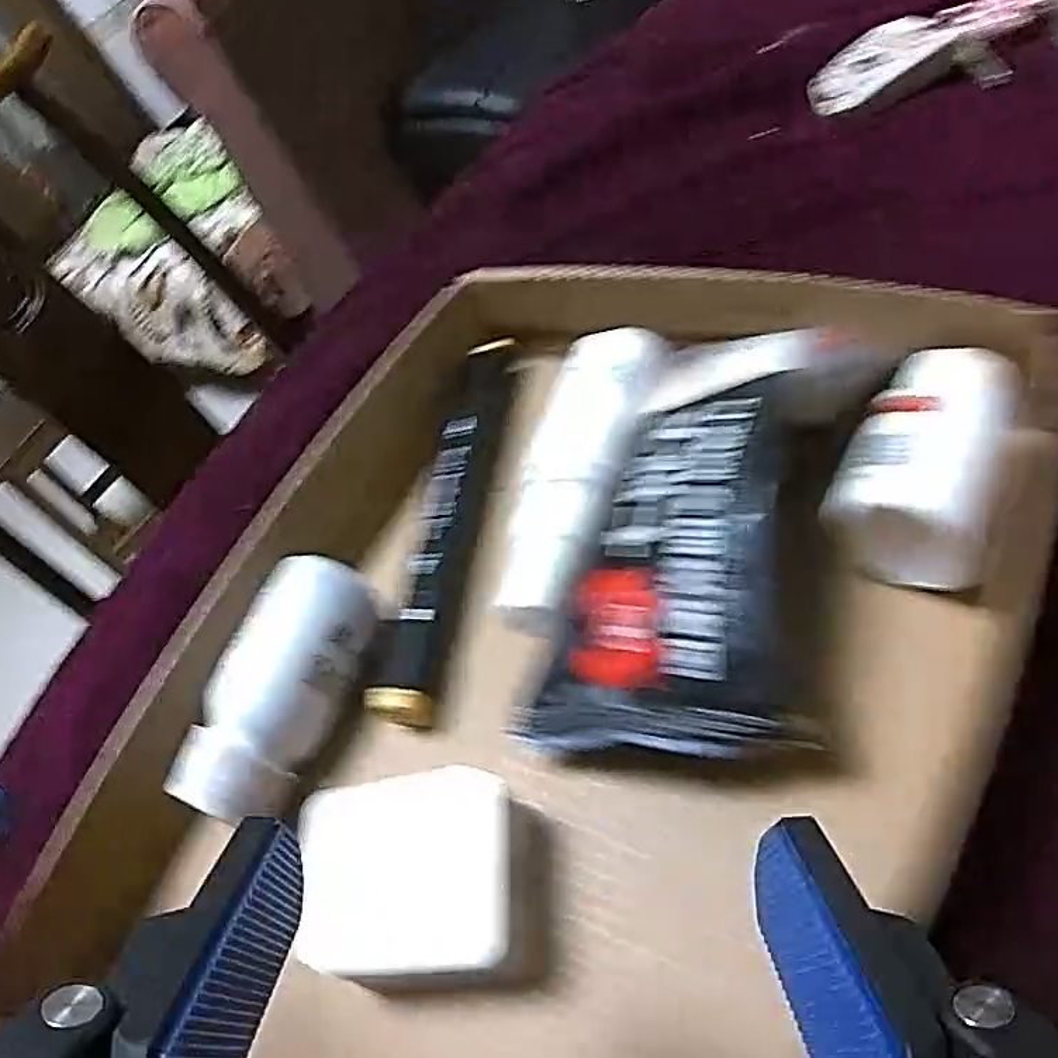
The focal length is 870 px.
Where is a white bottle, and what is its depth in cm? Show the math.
Position in the image: (280, 678)
Endpoints: (208, 816), (351, 567)
Size in pixels = sqrt((351 - 208)^2 + (816 - 567)^2) = 287 px
True size: about 8.0 cm
Depth = focal length * true size / size in pixels = 870 * 8.0 / 287 = 24.3 cm
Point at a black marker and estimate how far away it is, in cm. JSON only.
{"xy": [449, 524], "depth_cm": 25.1}
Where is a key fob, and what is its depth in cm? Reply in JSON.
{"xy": [906, 59], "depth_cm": 29.5}
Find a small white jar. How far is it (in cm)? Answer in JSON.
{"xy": [927, 467], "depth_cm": 17.2}
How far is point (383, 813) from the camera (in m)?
0.192
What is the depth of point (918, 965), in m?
0.080
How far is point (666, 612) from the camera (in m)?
0.181
